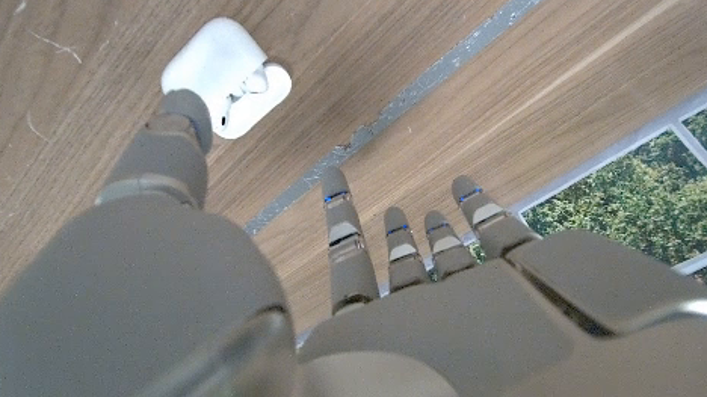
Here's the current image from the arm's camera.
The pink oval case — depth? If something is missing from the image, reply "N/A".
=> N/A
Along the viewing direction, how far away is the case? If something is missing from the image, reply "N/A".
=> It's about 18.2 cm away.
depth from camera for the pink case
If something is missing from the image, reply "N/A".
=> N/A
